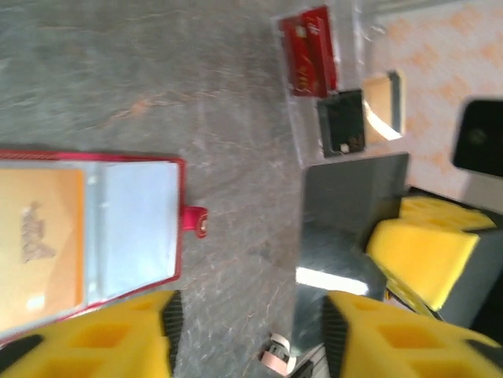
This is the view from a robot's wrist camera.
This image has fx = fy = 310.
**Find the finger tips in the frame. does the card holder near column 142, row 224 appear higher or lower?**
higher

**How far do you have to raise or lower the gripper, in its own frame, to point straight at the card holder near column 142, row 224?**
4.9 centimeters down

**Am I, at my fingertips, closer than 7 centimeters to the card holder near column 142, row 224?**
no

